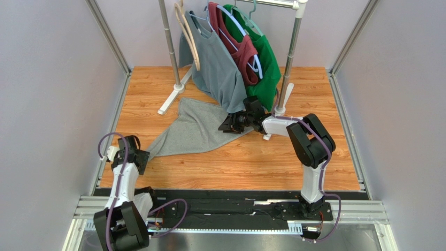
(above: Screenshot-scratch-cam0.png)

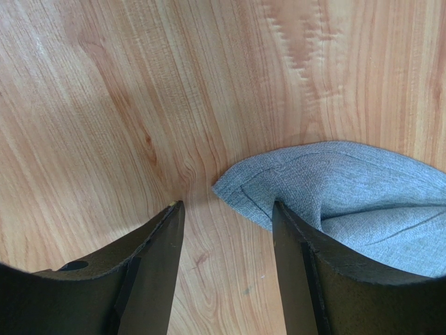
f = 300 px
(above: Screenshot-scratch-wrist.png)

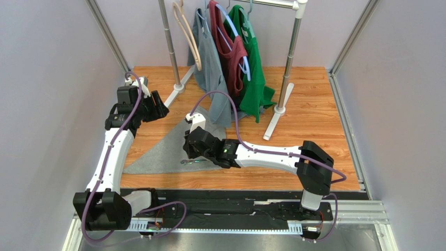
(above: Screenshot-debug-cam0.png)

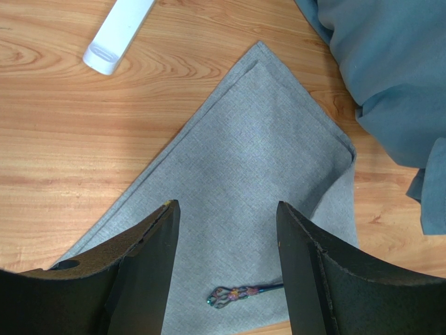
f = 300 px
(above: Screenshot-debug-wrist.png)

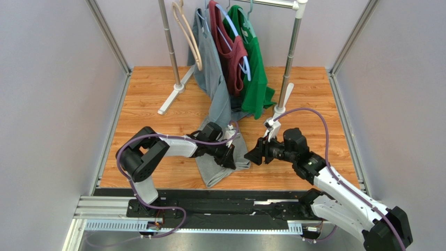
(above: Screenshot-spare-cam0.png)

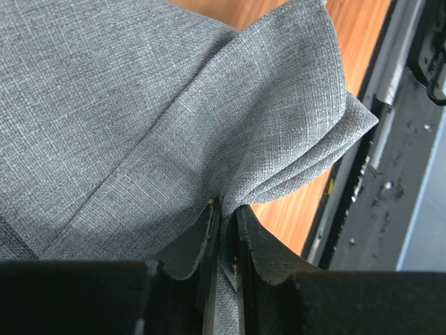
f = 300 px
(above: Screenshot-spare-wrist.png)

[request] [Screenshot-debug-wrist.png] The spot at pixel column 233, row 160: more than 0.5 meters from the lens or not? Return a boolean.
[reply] False
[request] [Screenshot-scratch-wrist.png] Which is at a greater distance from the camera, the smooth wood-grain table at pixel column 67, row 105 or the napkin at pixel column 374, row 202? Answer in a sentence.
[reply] The more distant is the napkin.
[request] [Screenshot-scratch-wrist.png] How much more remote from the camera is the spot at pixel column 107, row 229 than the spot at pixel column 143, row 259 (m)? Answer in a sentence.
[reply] The spot at pixel column 107, row 229 is farther by 0.067 meters.
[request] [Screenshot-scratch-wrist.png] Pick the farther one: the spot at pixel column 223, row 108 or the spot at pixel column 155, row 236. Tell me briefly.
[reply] Farther: the spot at pixel column 223, row 108
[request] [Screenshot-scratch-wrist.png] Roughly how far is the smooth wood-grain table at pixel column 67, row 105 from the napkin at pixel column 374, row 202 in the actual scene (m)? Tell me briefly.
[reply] Close to 0.177 meters.
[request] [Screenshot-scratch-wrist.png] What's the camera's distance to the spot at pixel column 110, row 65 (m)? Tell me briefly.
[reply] 0.119 meters or so.
